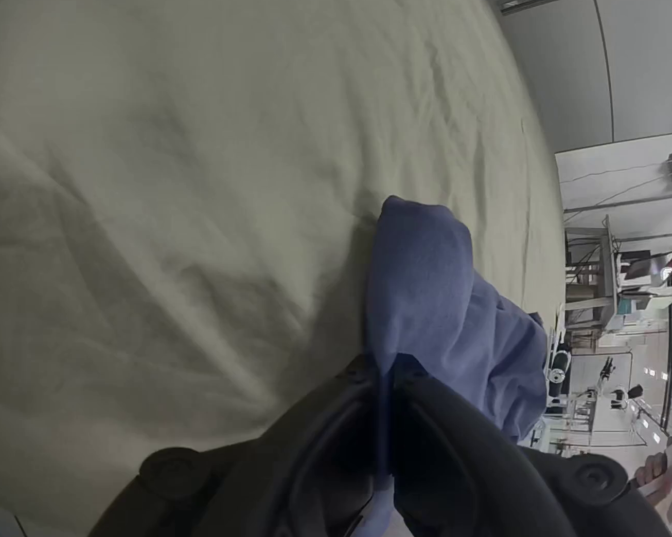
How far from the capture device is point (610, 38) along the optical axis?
623 mm

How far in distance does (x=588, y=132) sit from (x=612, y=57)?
64.7cm

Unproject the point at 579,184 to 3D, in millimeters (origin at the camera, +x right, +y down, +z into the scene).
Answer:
(2118, -695, 1878)

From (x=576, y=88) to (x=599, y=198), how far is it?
123.9cm

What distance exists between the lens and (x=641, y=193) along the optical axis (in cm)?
140.7

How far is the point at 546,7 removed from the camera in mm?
674

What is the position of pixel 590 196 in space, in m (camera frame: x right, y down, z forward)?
(2.160, -0.566, 1.787)

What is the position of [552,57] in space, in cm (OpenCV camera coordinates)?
(105.1, -105.2, 90.6)

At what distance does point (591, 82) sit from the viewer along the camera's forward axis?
91.6cm

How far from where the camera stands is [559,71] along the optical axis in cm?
96.7

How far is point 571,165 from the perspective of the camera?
6.399ft

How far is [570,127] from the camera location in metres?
1.294

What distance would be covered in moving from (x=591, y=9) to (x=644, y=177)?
1.715 m

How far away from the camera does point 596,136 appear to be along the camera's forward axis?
1262 millimetres

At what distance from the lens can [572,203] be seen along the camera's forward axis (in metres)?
1.929
